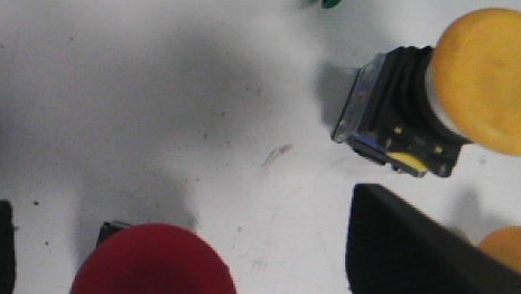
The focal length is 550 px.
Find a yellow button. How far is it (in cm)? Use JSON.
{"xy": [491, 65], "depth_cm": 14.1}
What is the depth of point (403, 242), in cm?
8.9
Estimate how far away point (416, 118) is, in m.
0.167
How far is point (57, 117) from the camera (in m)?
0.208
